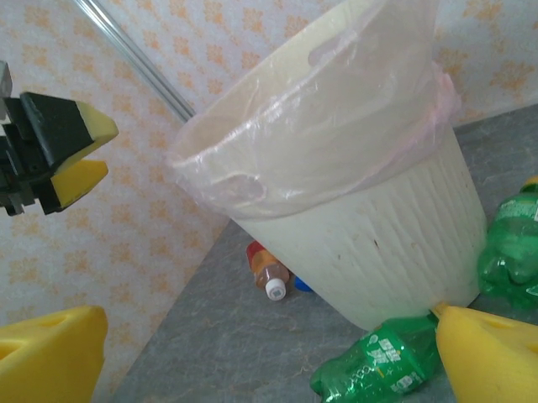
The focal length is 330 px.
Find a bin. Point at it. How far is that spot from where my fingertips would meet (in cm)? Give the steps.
Where the fingertips would meet: at (273, 322), depth ≈ 9.3 cm
Bin: at (329, 153), depth ≈ 22.0 cm
Ahead = object depth - fingertip depth = 22.0 - 9.3 = 12.7 cm
Right of the fingertips ≈ 3.8 cm
Down from the fingertips ≈ -6.6 cm
Distance = √(ahead² + right² + down²) = √(12.7² + 3.8² + (-6.6)²) = 14.8 cm
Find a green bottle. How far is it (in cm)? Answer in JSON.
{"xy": [397, 356], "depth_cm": 29.6}
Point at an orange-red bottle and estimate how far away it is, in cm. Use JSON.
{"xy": [271, 274], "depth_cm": 52.9}
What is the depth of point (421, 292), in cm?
31.4
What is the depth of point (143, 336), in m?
0.782
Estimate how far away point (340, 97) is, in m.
0.206
